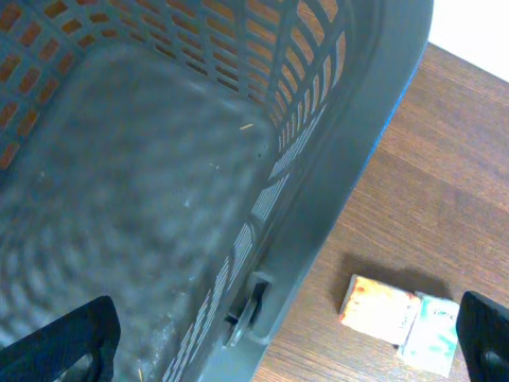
Operator: Where does the grey basket at (162, 212) sit laterally compared with the fingertips?
Robot: Looks like 13.7 cm left.
Operator: what's the forward distance to the grey basket at (162, 212) from the fingertips along the gripper's axis
Robot: Looks like 24.8 cm.
